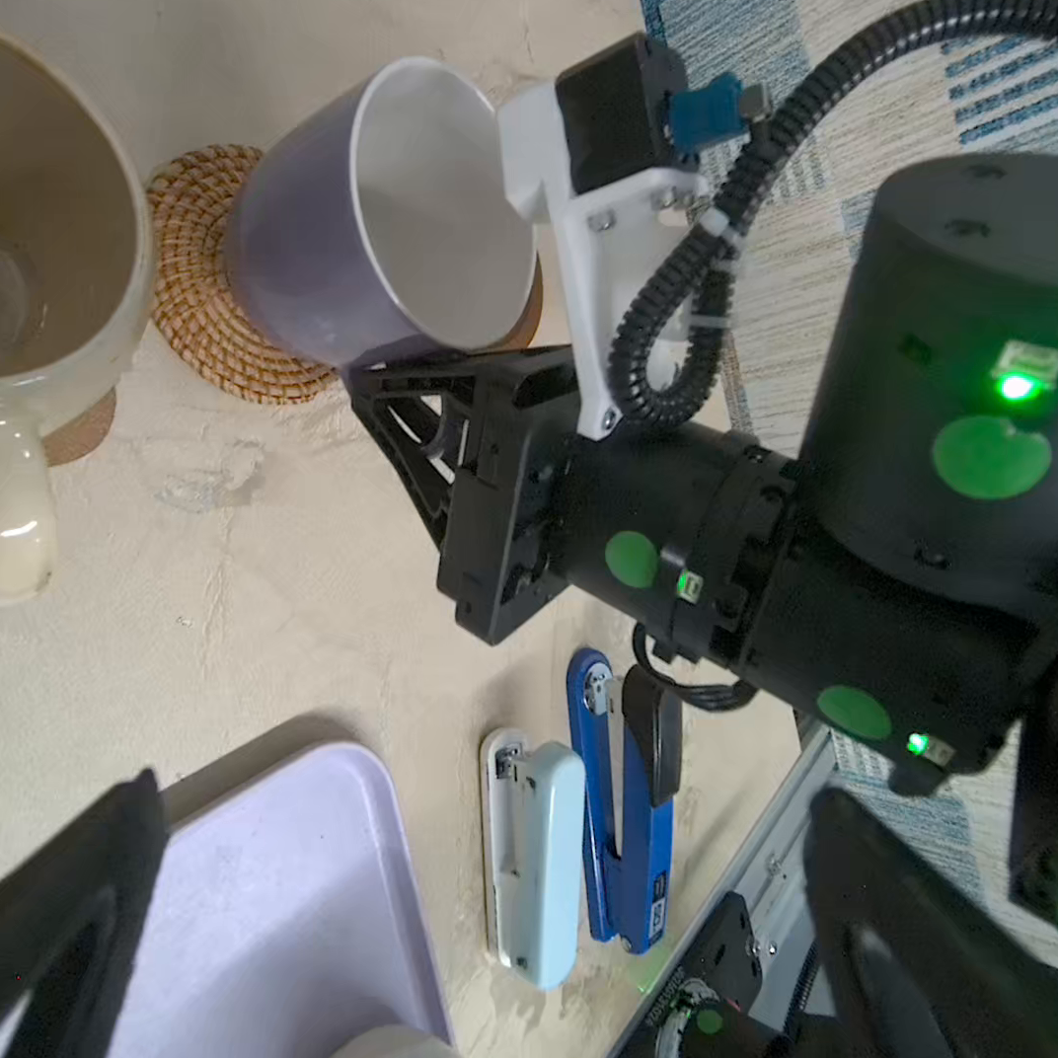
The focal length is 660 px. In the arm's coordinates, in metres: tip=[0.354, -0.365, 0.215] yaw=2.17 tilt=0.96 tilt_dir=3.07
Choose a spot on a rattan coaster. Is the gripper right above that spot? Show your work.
Rattan coaster: at (198, 316)
Spot straight below the gripper: (106, 702)
Gap right in the picture ≈ 0.015 m
Gap up in the picture ≈ 0.140 m
Picture right, in the arm's axes = (cos(yaw), sin(yaw)) = (cos(2.17), sin(2.17)) = (-0.564, 0.826)
Picture up, in the arm's axes = (-sin(yaw), cos(yaw)) = (-0.826, -0.564)
Move = gap right × picture right + gap up × picture up = 0.015 × (-0.564, 0.826) + 0.140 × (-0.826, -0.564) = (-0.124, -0.067) m
Target = tip + move = (0.354, -0.365) + (-0.124, -0.067) = (0.230, -0.432) m
Length of the move = √((-0.124)² + (-0.067)²) = 0.141 m
Lined up (within 0.02 m)? 0.141 ≥ 0.02, so no
